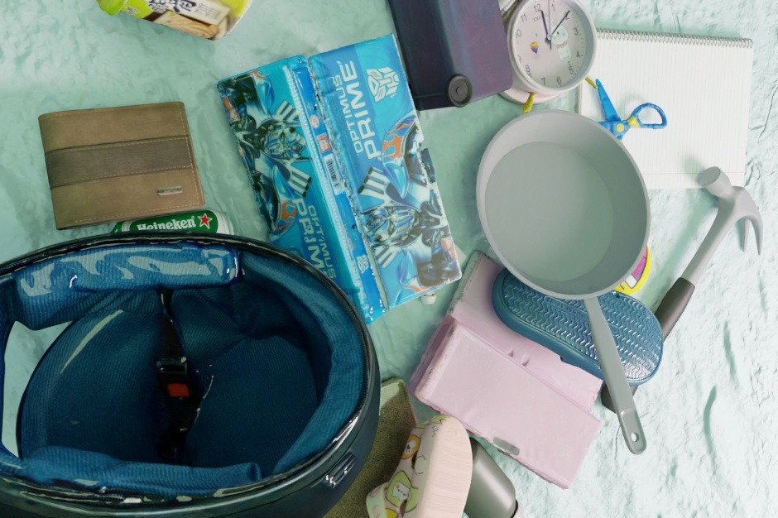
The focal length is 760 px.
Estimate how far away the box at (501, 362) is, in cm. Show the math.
Edges: (437, 325), (599, 425)
True size ≈ 20.4 cm
Apparent size = √((599 − 437)² + (425 − 325)²) = 190 px
Distance from the camera = focal length × true size / apparent size = 760 × 20.4 / 190 = 81.6 cm
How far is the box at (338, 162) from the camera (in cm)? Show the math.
Edges: (296, 55), (377, 318)
True size ≈ 24.7 cm
Apparent size = √((377 − 296)² + (318 − 55)²) = 275 px
Distance from the camera = focal length × true size / apparent size = 760 × 24.7 / 275 = 68.3 cm
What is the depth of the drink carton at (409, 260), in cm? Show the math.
Edges: (379, 272), (456, 249)
True size ≈ 8.1 cm
Apparent size = √((456 − 379)² + (272 − 249)²) = 80 px
Distance from the camera = focal length × true size / apparent size = 760 × 8.1 / 80 = 77.0 cm
